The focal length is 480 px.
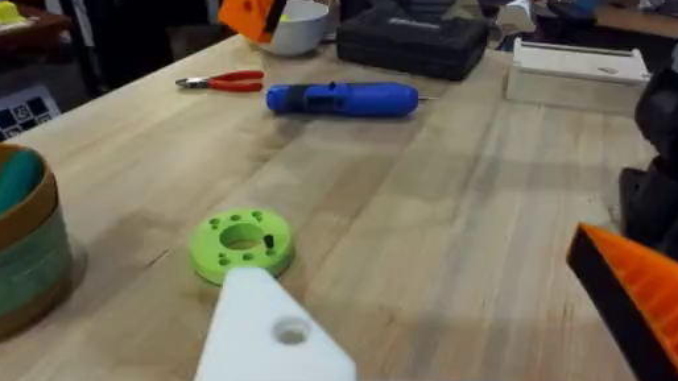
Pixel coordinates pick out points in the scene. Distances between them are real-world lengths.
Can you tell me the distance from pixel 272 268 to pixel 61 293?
0.167 metres

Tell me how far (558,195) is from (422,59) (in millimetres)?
365

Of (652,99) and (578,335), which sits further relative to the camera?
(652,99)

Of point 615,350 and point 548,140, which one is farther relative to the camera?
point 548,140

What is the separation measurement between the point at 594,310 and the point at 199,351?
0.307 m

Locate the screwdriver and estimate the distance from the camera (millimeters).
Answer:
[343,100], 648 millimeters

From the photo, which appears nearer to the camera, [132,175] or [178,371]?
[178,371]

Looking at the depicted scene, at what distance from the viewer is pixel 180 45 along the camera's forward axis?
82.78 inches

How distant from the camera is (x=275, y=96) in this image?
657 millimetres

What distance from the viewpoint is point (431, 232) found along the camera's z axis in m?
0.461

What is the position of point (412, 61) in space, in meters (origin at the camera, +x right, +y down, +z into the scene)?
(0.121, -0.212, 0.800)

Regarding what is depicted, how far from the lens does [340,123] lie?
25.92 inches

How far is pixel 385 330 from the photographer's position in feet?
1.180

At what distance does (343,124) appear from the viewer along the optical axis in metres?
0.655

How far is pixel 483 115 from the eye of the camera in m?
0.685

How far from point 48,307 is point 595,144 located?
62.4 cm

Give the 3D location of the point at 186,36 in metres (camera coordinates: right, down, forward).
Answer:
(-0.652, -0.660, 2.115)

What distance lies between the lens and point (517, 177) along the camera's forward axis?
0.546 meters
